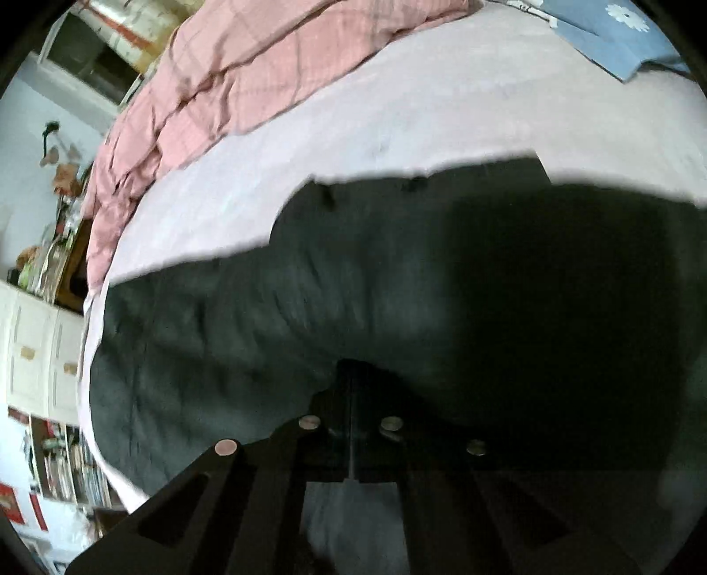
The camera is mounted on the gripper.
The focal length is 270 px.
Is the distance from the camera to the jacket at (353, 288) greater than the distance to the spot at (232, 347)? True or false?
false
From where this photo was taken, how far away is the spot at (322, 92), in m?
about 0.29 m
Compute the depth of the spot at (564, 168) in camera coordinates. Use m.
about 0.12 m
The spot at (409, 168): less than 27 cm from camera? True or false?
true
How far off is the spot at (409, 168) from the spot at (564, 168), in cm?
about 11 cm
